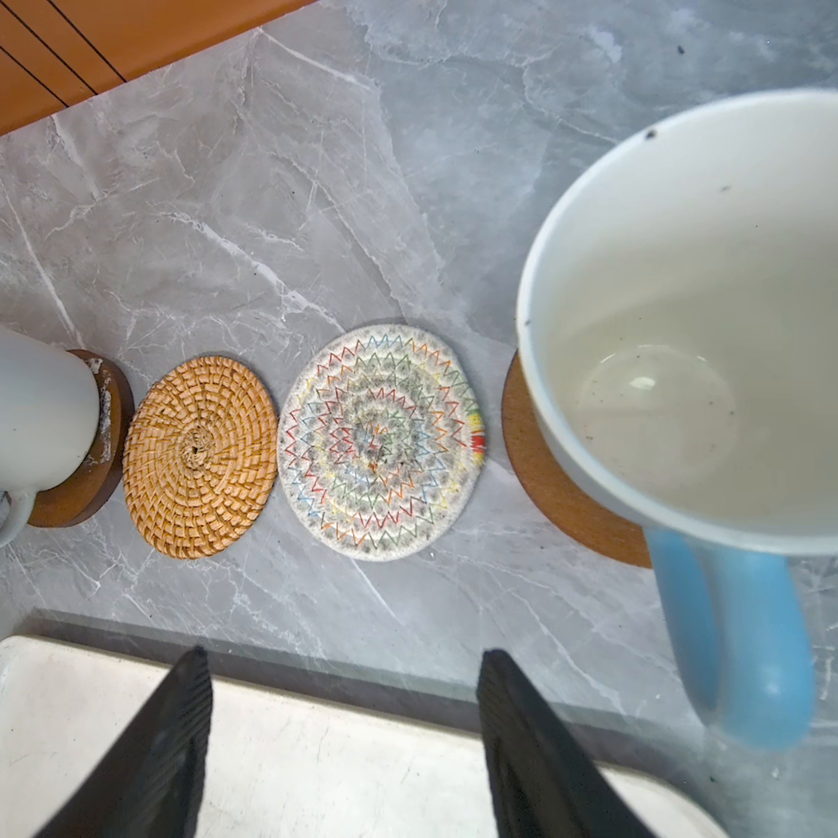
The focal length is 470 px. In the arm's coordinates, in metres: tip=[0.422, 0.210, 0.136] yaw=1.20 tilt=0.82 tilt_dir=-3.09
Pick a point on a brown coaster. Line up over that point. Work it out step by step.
Brown coaster: pixel (197, 478)
Where the gripper would land: (460, 601)
Offset right in the picture: about -0.139 m
Offset up in the picture: about 0.055 m
Picture right, in the arm's axes = (cos(yaw), sin(yaw)) = (cos(1.20), sin(1.20)) = (0.362, 0.932)
Picture up, in the arm's axes = (-sin(yaw), cos(yaw)) = (-0.932, 0.362)
Move = offset right * picture right + offset up * picture up = -0.139 * (0.362, 0.932) + 0.055 * (-0.932, 0.362) = (-0.102, -0.110) m
New position = tip + move = (0.422, 0.210) + (-0.102, -0.110) = (0.320, 0.100) m
Length of the move = sqrt((-0.102)^2 + (-0.110)^2) = 0.150 m
Lined up before moving (within 0.02 m)? 0.150 >= 0.02, so no
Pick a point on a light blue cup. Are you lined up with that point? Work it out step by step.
Light blue cup: pixel (780, 292)
Where the gripper would land: (460, 601)
Offset right in the picture: about 0.102 m
Offset up in the picture: about 0.083 m
Picture right, in the arm's axes = (cos(yaw), sin(yaw)) = (cos(1.20), sin(1.20)) = (0.362, 0.932)
Picture up, in the arm's axes = (-sin(yaw), cos(yaw)) = (-0.932, 0.362)
Move = offset right * picture right + offset up * picture up = 0.102 * (0.362, 0.932) + 0.083 * (-0.932, 0.362) = (-0.040, 0.125) m
New position = tip + move = (0.422, 0.210) + (-0.040, 0.125) = (0.382, 0.335) m
Length of the move = sqrt((-0.040)^2 + 0.125^2) = 0.131 m
Lined up (within 0.02 m)? 0.131 >= 0.02, so no
